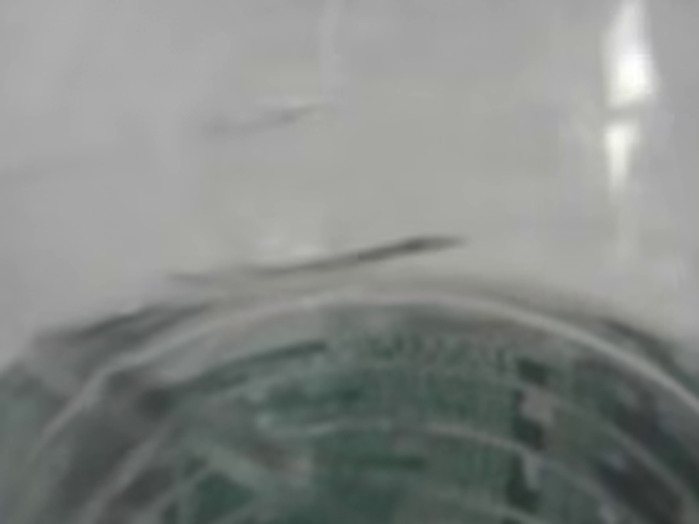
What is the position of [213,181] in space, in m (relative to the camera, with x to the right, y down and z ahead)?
(-0.038, -0.022, 0.336)

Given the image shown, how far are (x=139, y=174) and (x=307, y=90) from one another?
0.08 m

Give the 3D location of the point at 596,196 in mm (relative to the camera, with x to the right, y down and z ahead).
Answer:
(71, -19, 350)

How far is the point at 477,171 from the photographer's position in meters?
0.36

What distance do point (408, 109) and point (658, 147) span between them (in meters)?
0.08

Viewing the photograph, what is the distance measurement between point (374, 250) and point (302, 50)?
133 mm

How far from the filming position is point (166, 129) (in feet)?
1.20

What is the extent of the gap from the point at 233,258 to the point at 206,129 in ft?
0.25

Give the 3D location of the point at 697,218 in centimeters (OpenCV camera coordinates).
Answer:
(9.9, -1.2, 34.4)

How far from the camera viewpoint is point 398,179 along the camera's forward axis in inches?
13.69

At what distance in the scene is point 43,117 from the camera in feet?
1.20

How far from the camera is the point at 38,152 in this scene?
1.138 ft

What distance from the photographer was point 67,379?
9.85 inches

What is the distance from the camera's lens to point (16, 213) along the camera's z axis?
0.31 metres

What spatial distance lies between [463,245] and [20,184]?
0.12 m

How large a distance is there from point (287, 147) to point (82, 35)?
11.1 centimetres

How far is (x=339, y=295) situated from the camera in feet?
0.94

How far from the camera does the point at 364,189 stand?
34.0 cm
